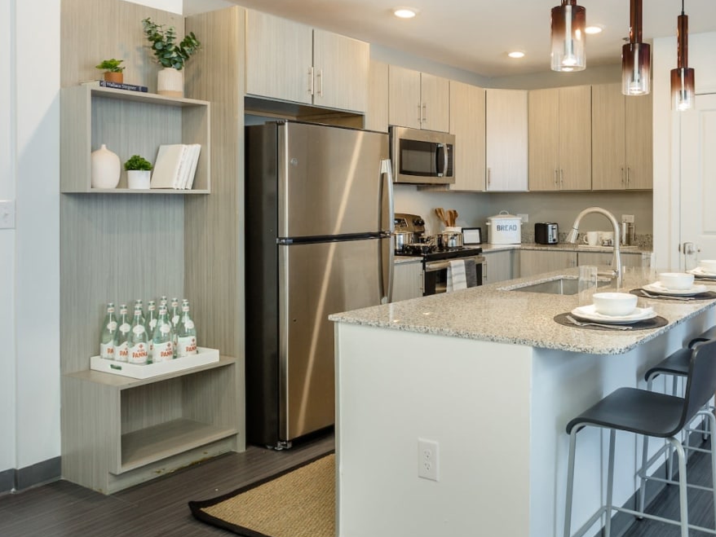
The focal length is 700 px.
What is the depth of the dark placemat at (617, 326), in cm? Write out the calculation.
Edges: (554, 320), (667, 324)
Real size ≈ 34.8 cm
Size in pixels = √((667 - 554)² + (324 - 320)²) = 113 px
Depth = focal length × real size / size in pixels = 700 × 34.8 / 113 = 215.6 cm
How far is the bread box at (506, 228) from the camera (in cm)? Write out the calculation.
Edges: (487, 228), (521, 228)
Real size ≈ 29.9 cm
Size in pixels = 521 - 487 = 34 px
Depth = focal length × real size / size in pixels = 700 × 29.9 / 34 = 615.6 cm
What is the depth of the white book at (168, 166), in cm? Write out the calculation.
Edges: (168, 145), (168, 189)
Real size ≈ 22.3 cm
Size in pixels = 189 - 145 = 44 px
Depth = focal length × real size / size in pixels = 700 × 22.3 / 44 = 354.8 cm
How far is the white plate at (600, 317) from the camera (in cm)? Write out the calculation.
Edges: (570, 313), (656, 315)
Real size ≈ 27.1 cm
Size in pixels = √((656 - 570)² + (315 - 313)²) = 86 px
Depth = focal length × real size / size in pixels = 700 × 27.1 / 86 = 220.6 cm
